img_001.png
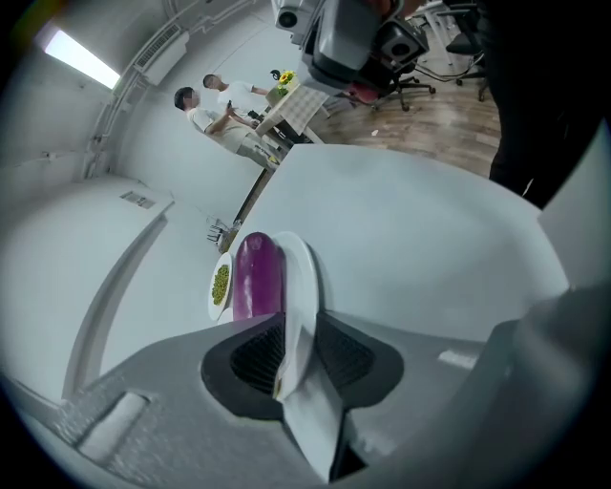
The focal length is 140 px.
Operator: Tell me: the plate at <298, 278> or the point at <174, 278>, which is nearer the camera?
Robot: The plate at <298, 278>
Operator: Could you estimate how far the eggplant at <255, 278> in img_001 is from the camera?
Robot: About 130 millimetres
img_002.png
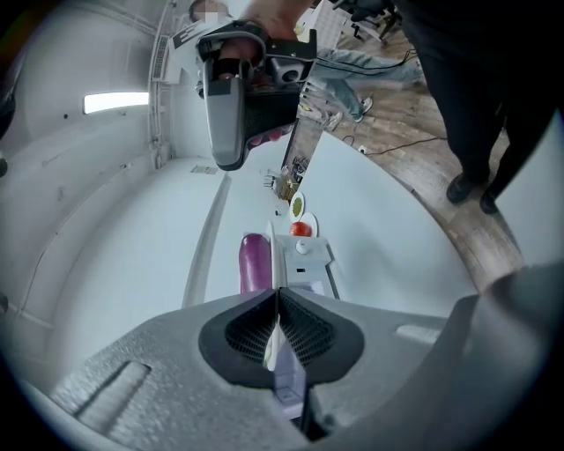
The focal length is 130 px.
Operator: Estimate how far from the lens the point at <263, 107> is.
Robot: About 106 millimetres
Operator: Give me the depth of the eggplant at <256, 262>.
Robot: About 141 millimetres
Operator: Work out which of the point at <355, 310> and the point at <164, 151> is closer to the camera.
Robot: The point at <355, 310>
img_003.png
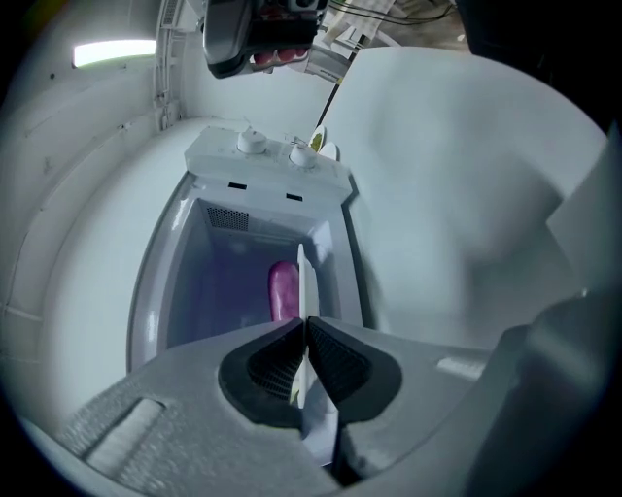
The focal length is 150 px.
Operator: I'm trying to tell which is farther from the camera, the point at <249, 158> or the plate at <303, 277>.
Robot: The point at <249, 158>
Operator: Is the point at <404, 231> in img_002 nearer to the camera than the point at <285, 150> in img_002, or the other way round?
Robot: The point at <404, 231> in img_002
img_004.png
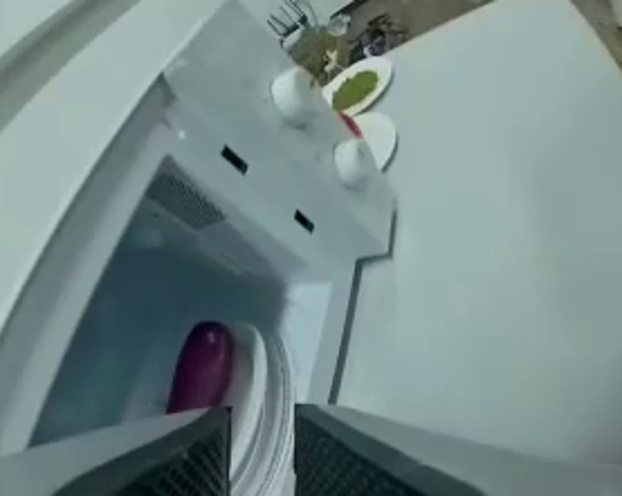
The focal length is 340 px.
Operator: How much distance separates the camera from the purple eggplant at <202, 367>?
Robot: About 273 millimetres
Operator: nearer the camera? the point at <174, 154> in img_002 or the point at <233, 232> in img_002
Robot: The point at <233, 232> in img_002
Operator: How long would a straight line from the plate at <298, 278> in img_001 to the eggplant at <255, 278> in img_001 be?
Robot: About 41 millimetres
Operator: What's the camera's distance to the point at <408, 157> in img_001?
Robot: About 102 millimetres
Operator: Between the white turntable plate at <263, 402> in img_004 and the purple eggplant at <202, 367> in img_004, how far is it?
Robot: About 60 millimetres
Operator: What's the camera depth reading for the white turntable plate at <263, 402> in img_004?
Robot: About 266 millimetres
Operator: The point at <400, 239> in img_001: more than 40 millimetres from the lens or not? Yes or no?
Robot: Yes
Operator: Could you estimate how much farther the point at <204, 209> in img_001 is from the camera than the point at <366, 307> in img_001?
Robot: About 2696 millimetres
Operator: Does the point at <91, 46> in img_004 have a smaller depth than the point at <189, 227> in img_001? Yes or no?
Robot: Yes
